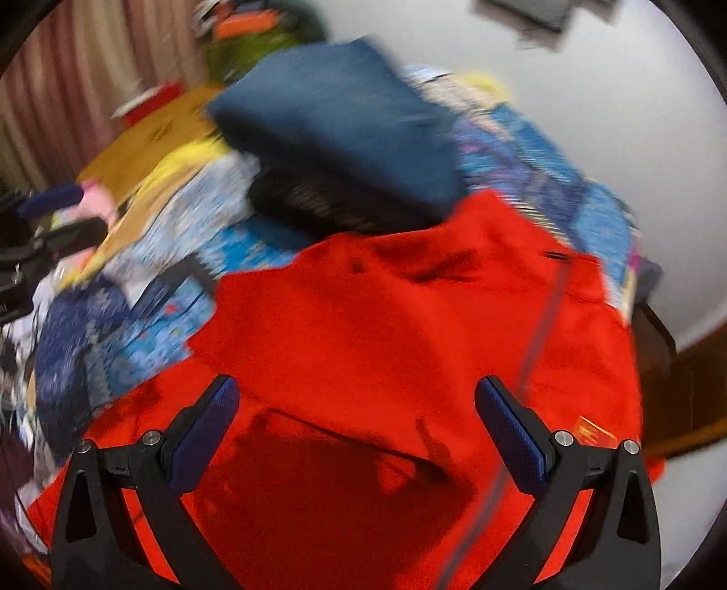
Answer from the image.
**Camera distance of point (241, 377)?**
0.196 metres.

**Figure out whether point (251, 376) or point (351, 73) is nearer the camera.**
Point (251, 376).

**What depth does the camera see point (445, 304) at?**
0.246 metres.

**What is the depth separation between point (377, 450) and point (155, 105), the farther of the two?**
0.405 metres.

